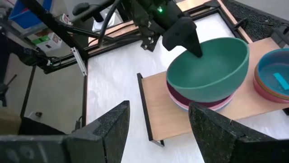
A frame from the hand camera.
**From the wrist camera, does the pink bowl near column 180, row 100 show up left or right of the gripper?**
right

